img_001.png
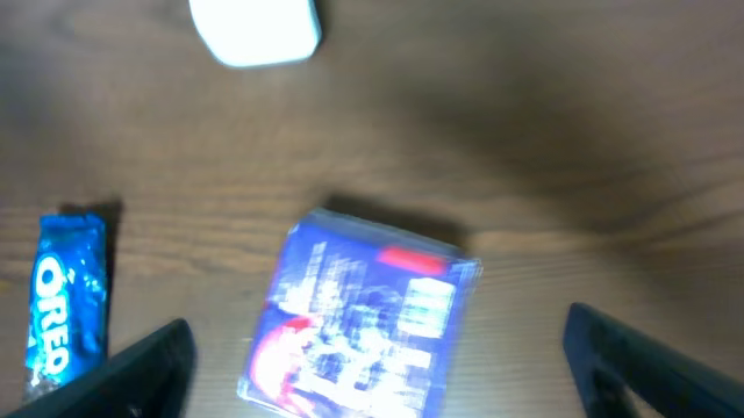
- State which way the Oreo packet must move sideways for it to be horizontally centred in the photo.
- right
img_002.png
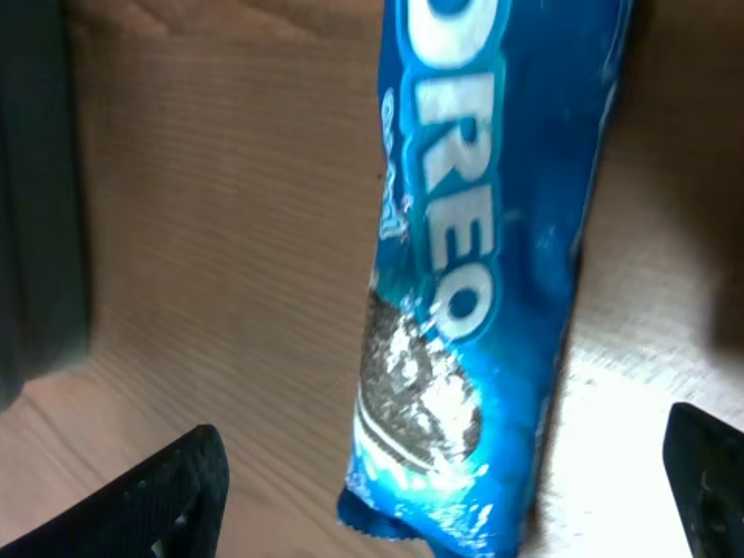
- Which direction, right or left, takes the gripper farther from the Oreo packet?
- left
